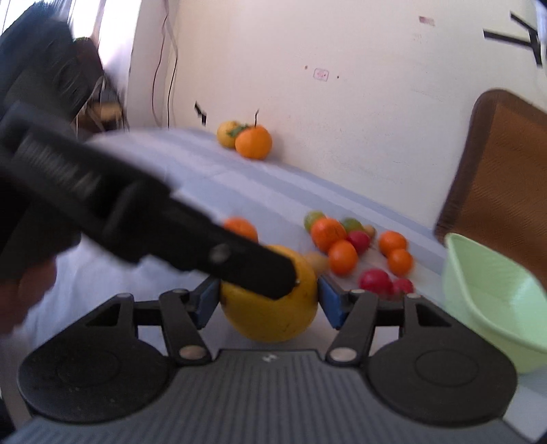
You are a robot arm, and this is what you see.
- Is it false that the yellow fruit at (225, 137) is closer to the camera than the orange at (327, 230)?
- Yes
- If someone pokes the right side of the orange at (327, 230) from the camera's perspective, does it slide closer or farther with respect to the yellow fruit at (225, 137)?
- Closer
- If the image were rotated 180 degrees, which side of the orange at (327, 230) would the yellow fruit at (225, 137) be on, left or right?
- Right
